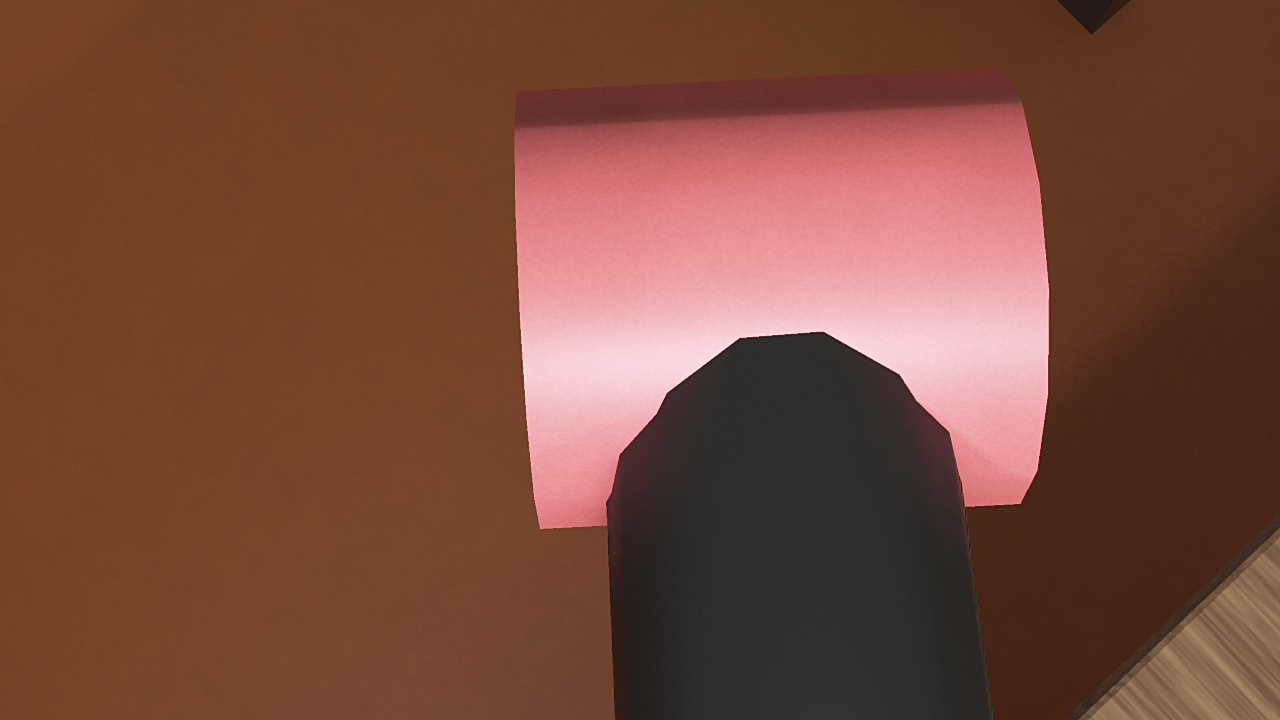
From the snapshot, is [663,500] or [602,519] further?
[602,519]

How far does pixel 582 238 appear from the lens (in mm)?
312

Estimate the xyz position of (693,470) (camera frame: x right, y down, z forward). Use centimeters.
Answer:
(0.8, 1.7, 30.5)

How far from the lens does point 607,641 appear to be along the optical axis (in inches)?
61.10

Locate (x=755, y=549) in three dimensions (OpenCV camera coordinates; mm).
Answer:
(17, 28, 294)

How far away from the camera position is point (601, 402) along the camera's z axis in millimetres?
314

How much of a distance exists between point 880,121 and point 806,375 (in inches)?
1.77

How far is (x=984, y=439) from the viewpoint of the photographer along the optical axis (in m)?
0.322

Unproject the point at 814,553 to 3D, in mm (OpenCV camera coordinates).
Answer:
(26, 28, 294)

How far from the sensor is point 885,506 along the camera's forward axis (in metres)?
0.301

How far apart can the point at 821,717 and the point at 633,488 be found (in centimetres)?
5.2

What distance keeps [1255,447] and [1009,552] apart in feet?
0.700

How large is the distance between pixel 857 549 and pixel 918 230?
2.07 inches

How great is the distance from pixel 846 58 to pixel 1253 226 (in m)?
0.354

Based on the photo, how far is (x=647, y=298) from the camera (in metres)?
0.311

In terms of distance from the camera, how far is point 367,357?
62.71 inches

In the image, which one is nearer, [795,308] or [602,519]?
[795,308]

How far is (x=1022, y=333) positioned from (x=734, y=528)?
0.185 feet

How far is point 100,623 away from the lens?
1.555m

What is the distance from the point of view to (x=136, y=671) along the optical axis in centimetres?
154.8

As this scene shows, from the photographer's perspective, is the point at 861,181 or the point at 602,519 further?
the point at 602,519
